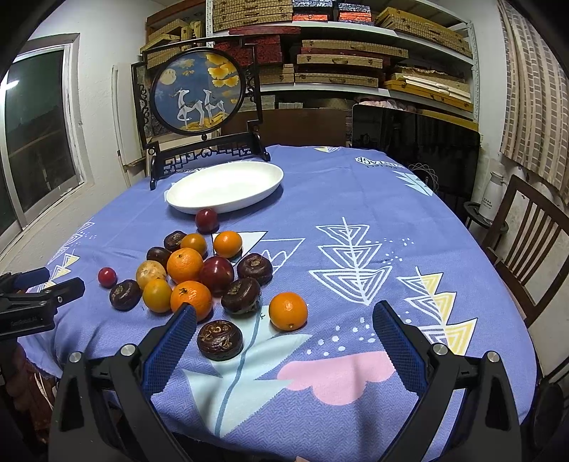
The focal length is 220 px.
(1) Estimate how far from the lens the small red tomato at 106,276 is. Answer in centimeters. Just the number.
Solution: 23.1
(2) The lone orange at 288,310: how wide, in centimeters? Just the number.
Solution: 3.5
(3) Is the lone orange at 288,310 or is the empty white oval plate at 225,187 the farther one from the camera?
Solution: empty white oval plate
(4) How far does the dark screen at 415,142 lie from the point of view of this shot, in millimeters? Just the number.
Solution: 1105
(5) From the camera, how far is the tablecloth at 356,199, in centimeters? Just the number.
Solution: 41.7
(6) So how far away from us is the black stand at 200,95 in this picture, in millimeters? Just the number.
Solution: 532
